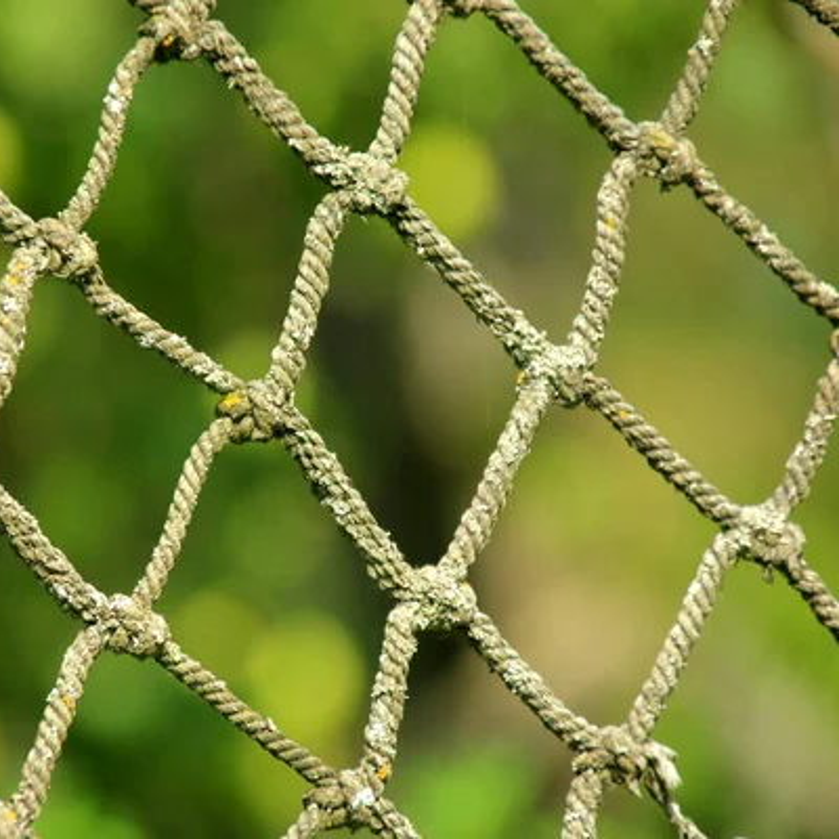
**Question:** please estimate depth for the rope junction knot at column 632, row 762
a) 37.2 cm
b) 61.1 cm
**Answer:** a) 37.2 cm

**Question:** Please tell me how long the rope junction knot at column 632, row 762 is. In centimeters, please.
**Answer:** 1.7 cm

